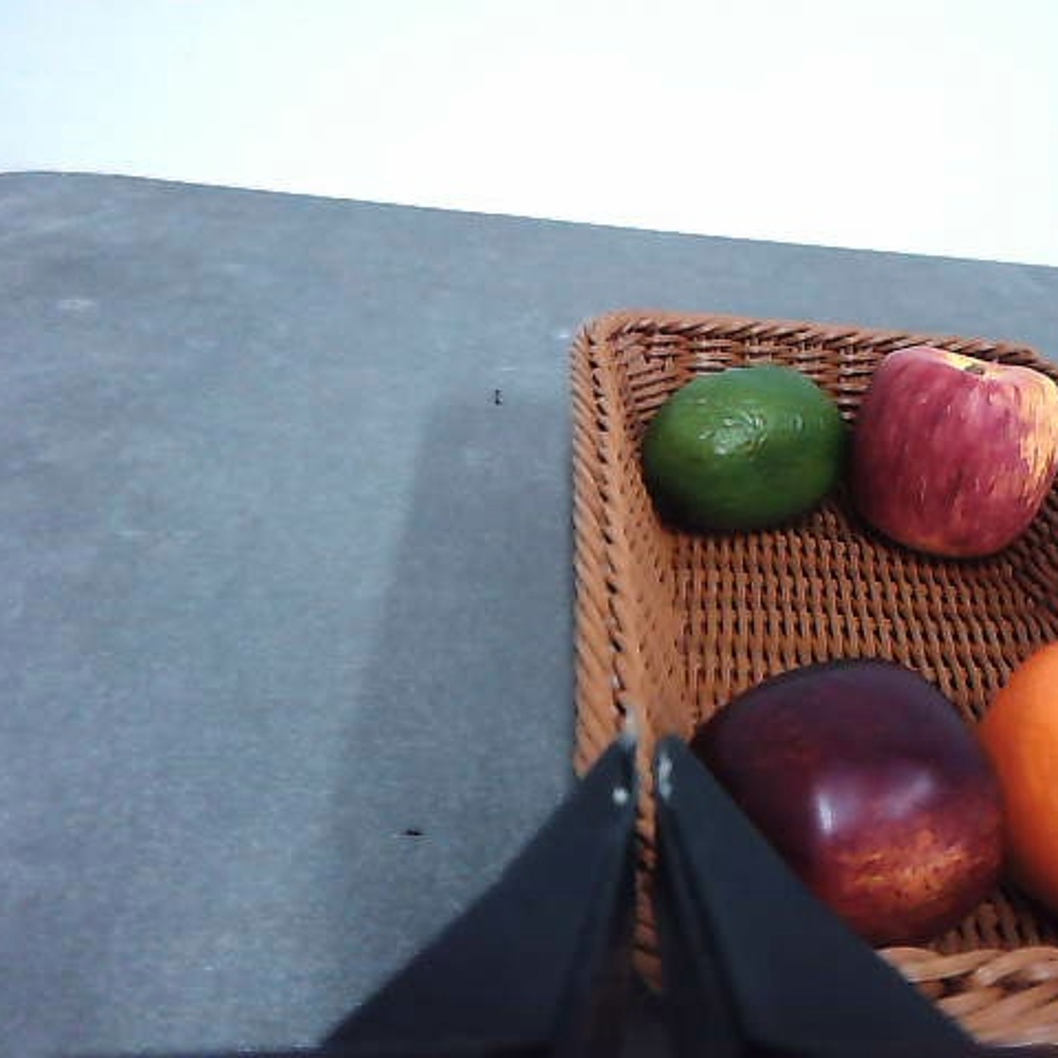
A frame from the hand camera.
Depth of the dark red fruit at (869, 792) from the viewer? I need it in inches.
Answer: 7.6 in
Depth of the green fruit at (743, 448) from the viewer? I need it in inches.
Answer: 13.1 in
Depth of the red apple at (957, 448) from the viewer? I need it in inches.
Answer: 13.0 in
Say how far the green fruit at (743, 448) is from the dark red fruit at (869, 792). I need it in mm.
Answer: 162 mm
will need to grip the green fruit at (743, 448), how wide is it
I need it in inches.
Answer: 2.9 in
